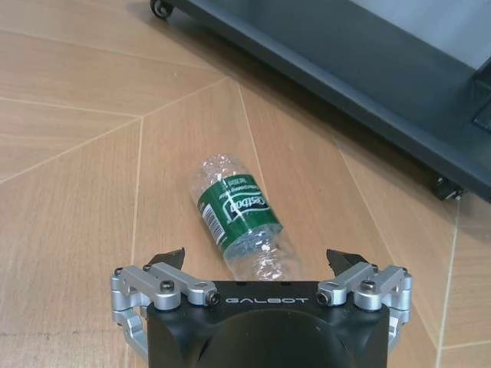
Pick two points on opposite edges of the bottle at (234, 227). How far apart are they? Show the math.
Actual span: about 5.6 cm
Endpoints: (214, 239), (271, 209)
Span in pixels = sqrt((271 - 214)^2 + (239 - 209)^2) = 64 px
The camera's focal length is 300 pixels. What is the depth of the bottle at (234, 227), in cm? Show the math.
Depth = focal length * actual span / span in pixels = 300 * 5.6 / 64 = 26.2 cm
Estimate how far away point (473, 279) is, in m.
0.36
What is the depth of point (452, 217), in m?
0.42
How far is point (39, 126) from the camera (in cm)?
30.8
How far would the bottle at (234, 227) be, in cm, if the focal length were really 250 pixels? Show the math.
Depth = focal length * actual span / span in pixels = 250 * 5.6 / 64 = 21.9 cm
